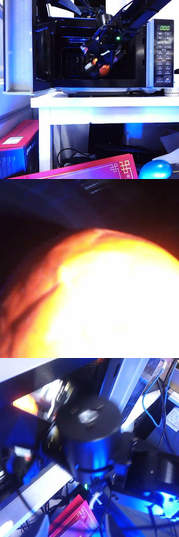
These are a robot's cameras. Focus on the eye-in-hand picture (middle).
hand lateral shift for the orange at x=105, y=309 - 0.002 m right
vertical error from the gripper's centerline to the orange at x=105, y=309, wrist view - 0.012 m up
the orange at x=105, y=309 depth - 0.090 m
